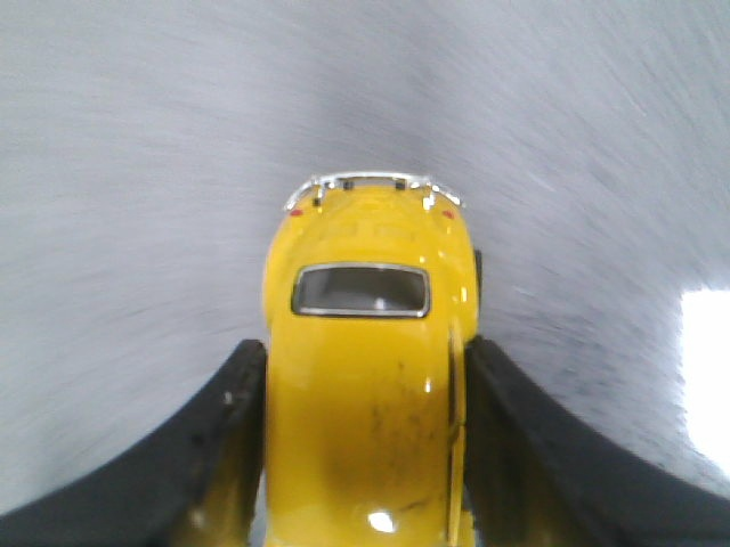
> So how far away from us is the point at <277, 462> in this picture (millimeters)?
about 94 mm
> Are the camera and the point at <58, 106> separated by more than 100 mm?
yes
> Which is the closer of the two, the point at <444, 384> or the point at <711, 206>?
the point at <444, 384>
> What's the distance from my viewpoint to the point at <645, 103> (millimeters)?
about 209 mm
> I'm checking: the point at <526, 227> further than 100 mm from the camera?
yes
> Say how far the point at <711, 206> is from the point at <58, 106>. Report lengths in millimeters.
about 299 mm
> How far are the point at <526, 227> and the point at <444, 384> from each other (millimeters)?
about 138 mm
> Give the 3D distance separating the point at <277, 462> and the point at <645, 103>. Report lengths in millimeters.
about 187 mm
